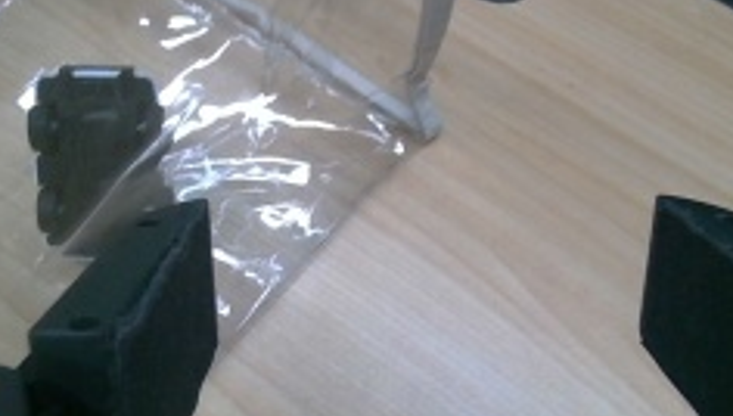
| the point at 159,79 to the point at 417,287 dist (inches) | 5.6 |
| the point at 281,315 to the point at 675,333 dist (inches) | 6.7 |
| the point at 4,116 to the point at 38,104 dist (inches) | 2.5 |
| the point at 675,333 vs the point at 324,41 nearer | point at 675,333 |
| the point at 4,116 depth (from camera) (inches) | 10.5 |
| the point at 281,315 camera distance (inches) | 9.6 |
| distance from camera to the point at 159,79 (inches) | 11.4 |
| more distant of the point at 417,287 / the point at 38,104 | point at 417,287 |
